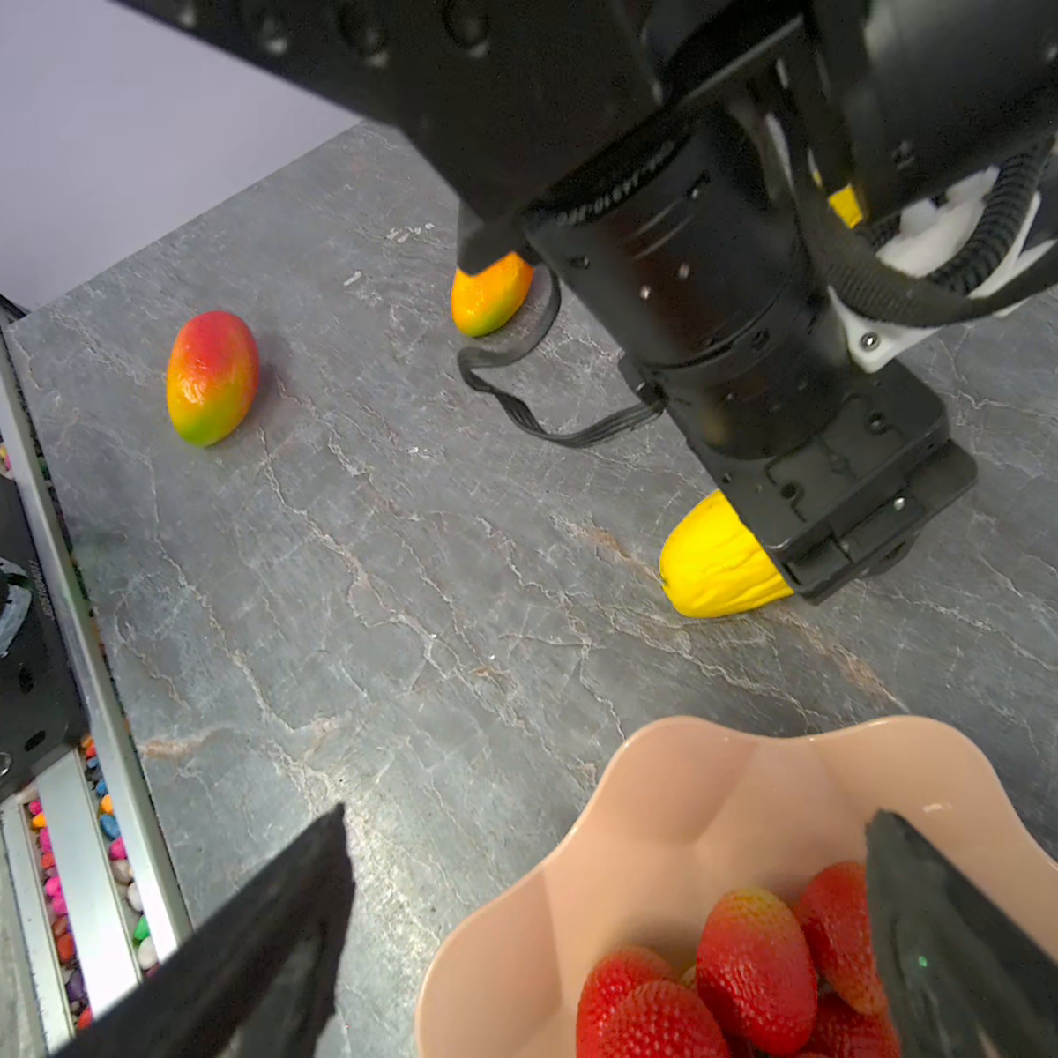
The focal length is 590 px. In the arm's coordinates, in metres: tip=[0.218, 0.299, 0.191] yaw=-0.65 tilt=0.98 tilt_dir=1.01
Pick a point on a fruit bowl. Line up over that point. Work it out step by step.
Fruit bowl: at (717, 809)
Going straight down, the gripper lands at: (645, 855)
Gap right in the picture ≈ 0.027 m
Gap up in the picture ≈ 0.014 m
Picture right, in the arm's axes = (cos(yaw), sin(yaw)) = (cos(-0.65), sin(-0.65)) = (0.796, -0.605)
Picture up, in the arm's axes = (-sin(yaw), cos(yaw)) = (0.605, 0.796)
Move = gap right × picture right + gap up × picture up = 0.027 × (0.796, -0.605) + 0.014 × (0.605, 0.796) = (0.030, -0.005) m
Target = tip + move = (0.218, 0.299) + (0.030, -0.005) = (0.248, 0.294) m
Length of the move = √(0.030² + (-0.005)²) = 0.030 m
Lined up to begin with (within 0.02 m)? 0.030 ≥ 0.02, so no
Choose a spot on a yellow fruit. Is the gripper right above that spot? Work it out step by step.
Yellow fruit: at (723, 578)
Going straight down, the gripper lands at: (645, 855)
Gap right in the picture ≈ 0.038 m
Gap up in the picture ≈ 0.100 m
Picture right, in the arm's axes = (cos(yaw), sin(yaw)) = (cos(-0.65), sin(-0.65)) = (0.796, -0.605)
Picture up, in the arm's axes = (-sin(yaw), cos(yaw)) = (0.605, 0.796)
Move = gap right × picture right + gap up × picture up = 0.038 × (0.796, -0.605) + 0.100 × (0.605, 0.796) = (0.091, 0.057) m
Target = tip + move = (0.218, 0.299) + (0.091, 0.057) = (0.309, 0.356) m
Length of the move = √(0.091² + 0.057²) = 0.107 m
Lined up (within 0.02 m)? 0.107 ≥ 0.02, so no
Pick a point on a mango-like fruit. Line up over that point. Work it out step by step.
Mango-like fruit: at (212, 365)
Going straight down, the gripper lands at: (645, 855)
Gap right in the picture ≈ -0.255 m
Gap up in the picture ≈ 0.246 m
Picture right, in the arm's axes = (cos(yaw), sin(yaw)) = (cos(-0.65), sin(-0.65)) = (0.796, -0.605)
Picture up, in the arm's axes = (-sin(yaw), cos(yaw)) = (0.605, 0.796)
Move = gap right × picture right + gap up × picture up = -0.255 × (0.796, -0.605) + 0.246 × (0.605, 0.796) = (-0.054, 0.350) m
Target = tip + move = (0.218, 0.299) + (-0.054, 0.350) = (0.164, 0.649) m
Length of the move = √((-0.054)² + 0.350²) = 0.354 m
Lined up to begin with (within 0.02 m)? 0.354 ≥ 0.02, so no
